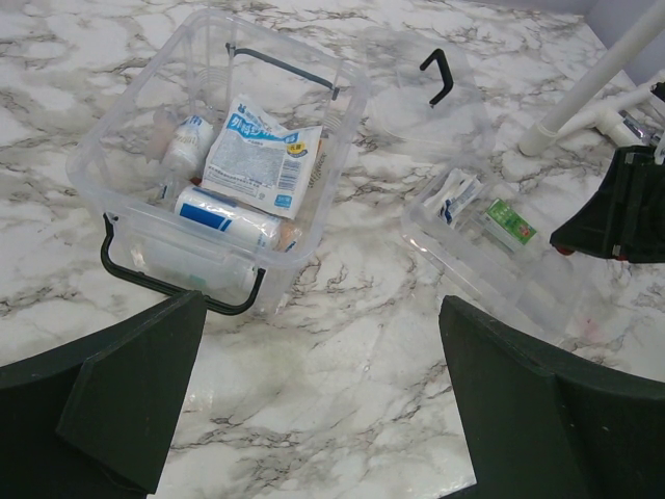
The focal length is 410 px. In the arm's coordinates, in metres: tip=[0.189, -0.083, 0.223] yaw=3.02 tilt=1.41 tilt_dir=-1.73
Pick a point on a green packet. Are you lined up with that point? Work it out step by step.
Green packet: pixel (502, 220)
Spot straight below the gripper: (260, 406)
Offset right in the picture ≈ 0.254 m
Offset up in the picture ≈ 0.208 m
Picture right, in the arm's axes = (cos(yaw), sin(yaw)) = (cos(3.02), sin(3.02)) = (-0.993, 0.121)
Picture up, in the arm's axes = (-sin(yaw), cos(yaw)) = (-0.121, -0.993)
Move = offset right × picture right + offset up × picture up = 0.254 × (-0.993, 0.121) + 0.208 × (-0.121, -0.993) = (-0.277, -0.176) m
Target = tip + move = (0.189, -0.083) + (-0.277, -0.176) = (-0.088, -0.259) m
Distance to move = √((-0.277)² + (-0.176)²) = 0.328 m
Lined up (within 0.02 m)? 0.328 ≥ 0.02, so no
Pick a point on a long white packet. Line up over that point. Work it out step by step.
Long white packet: pixel (260, 161)
Spot straight below the gripper: (260, 406)
Offset right in the picture ≈ -0.025 m
Offset up in the picture ≈ 0.201 m
Picture right, in the arm's axes = (cos(yaw), sin(yaw)) = (cos(3.02), sin(3.02)) = (-0.993, 0.121)
Picture up, in the arm's axes = (-sin(yaw), cos(yaw)) = (-0.121, -0.993)
Move = offset right × picture right + offset up × picture up = -0.025 × (-0.993, 0.121) + 0.201 × (-0.121, -0.993) = (0.001, -0.203) m
Target = tip + move = (0.189, -0.083) + (0.001, -0.203) = (0.190, -0.286) m
Distance to move = √(0.001² + (-0.203)²) = 0.203 m
Lined up before moving (within 0.02 m)? 0.203 ≥ 0.02, so no
